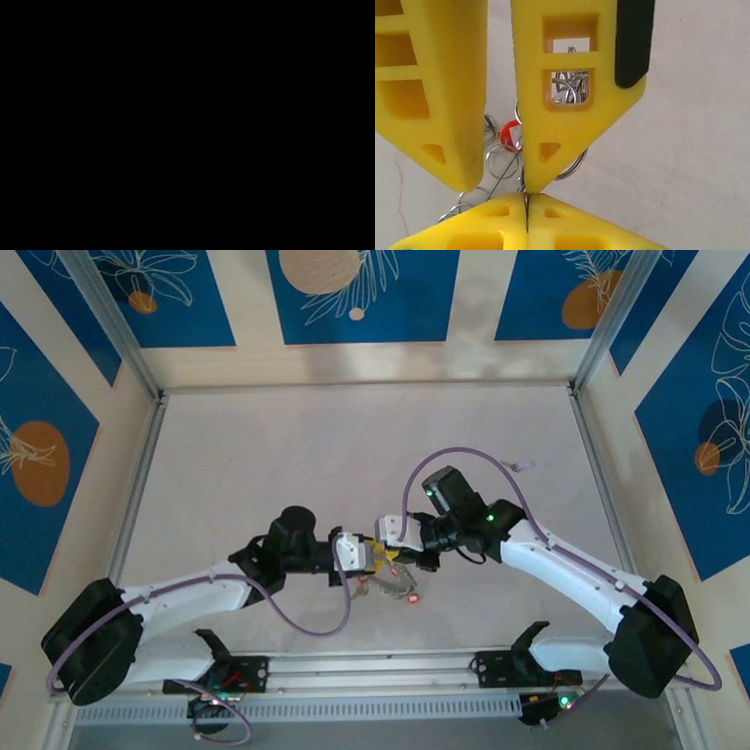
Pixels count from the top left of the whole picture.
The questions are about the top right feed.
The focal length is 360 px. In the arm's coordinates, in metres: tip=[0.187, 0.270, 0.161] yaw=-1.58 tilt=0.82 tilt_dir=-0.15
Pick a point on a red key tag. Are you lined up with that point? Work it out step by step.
Red key tag: at (509, 132)
Going straight down, the gripper lands at: (492, 210)
Error right in the picture: about 0.010 m
Error up in the picture: about 0.050 m
Picture right, in the arm's axes = (cos(yaw), sin(yaw)) = (cos(-1.58), sin(-1.58)) = (-0.009, -1.000)
Picture up, in the arm's axes = (-sin(yaw), cos(yaw)) = (1.000, -0.009)
Move = error right * picture right + error up * picture up = 0.010 * (-0.009, -1.000) + 0.050 * (1.000, -0.009) = (0.050, -0.010) m
Goal = tip + move = (0.187, 0.270) + (0.050, -0.010) = (0.237, 0.260) m
Length of the move = sqrt(0.050^2 + (-0.010)^2) = 0.051 m
Lined up (within 0.02 m)? 0.051 >= 0.02, so no
